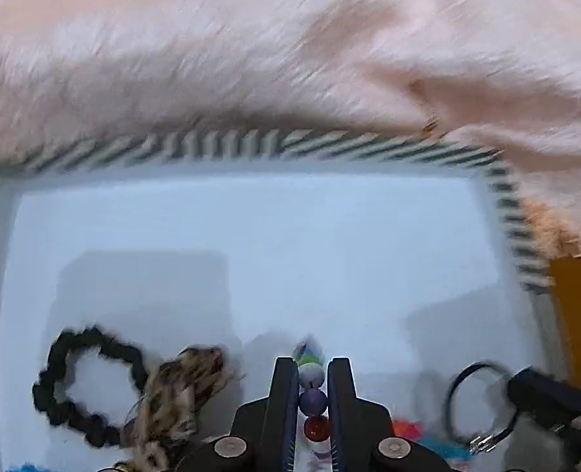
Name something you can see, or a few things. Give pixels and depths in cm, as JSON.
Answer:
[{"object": "black scrunchie", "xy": [88, 384], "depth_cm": 17.6}]

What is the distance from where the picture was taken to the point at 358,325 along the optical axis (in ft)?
0.690

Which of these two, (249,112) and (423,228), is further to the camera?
(423,228)

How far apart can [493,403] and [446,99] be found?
0.199 metres

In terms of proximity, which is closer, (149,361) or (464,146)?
(149,361)

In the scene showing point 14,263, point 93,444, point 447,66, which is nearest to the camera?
point 93,444

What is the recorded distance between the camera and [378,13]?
21.6 centimetres

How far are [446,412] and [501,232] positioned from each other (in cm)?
12.4

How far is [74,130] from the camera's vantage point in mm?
186

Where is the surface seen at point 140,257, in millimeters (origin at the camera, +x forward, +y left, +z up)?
(210, 84, -11)

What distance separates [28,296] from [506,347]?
0.950ft

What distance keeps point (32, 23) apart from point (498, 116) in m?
0.288

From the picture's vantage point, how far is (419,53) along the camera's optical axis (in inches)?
8.66

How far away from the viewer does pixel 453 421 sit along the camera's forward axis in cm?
19.1

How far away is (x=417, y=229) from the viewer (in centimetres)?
24.2

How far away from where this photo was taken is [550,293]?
0.198m

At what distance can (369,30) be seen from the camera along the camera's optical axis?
0.720 ft

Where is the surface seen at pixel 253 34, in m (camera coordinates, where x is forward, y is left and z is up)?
(0.171, 0.018, 0.096)
